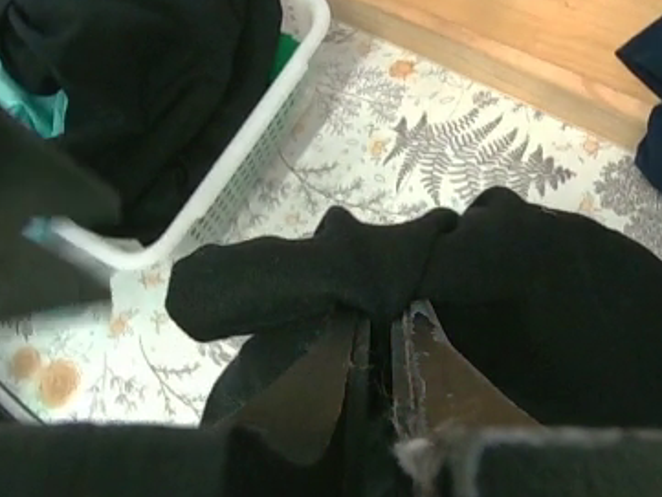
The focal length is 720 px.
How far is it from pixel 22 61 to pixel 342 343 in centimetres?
48.3

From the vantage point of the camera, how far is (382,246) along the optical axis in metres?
0.137

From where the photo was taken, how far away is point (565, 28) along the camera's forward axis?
601 mm

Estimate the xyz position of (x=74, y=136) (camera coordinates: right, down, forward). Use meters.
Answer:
(-0.175, -0.077, 0.503)

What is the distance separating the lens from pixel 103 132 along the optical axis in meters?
0.501

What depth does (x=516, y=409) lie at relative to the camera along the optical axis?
83 millimetres

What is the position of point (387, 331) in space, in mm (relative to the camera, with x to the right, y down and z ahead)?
(9, 13, 116)

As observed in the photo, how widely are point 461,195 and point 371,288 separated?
1.532 ft

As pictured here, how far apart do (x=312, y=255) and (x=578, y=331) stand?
0.200 ft

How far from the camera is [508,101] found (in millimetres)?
599

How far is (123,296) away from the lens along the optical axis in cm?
64.0

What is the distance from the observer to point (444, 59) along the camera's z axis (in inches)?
24.21

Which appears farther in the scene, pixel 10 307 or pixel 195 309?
pixel 10 307

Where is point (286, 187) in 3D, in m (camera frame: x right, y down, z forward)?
(-0.037, -0.053, 0.631)

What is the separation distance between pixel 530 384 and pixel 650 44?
51.0cm

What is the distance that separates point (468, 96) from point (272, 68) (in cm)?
17.4

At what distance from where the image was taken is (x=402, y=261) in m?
0.134

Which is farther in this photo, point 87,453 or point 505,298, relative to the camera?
point 505,298

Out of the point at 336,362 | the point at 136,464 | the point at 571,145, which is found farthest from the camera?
the point at 571,145

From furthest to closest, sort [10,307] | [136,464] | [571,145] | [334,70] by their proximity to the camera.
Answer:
[334,70] → [571,145] → [10,307] → [136,464]

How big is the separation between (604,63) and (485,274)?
1.665 feet

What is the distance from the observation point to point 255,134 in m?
0.532

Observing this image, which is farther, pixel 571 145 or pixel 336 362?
pixel 571 145
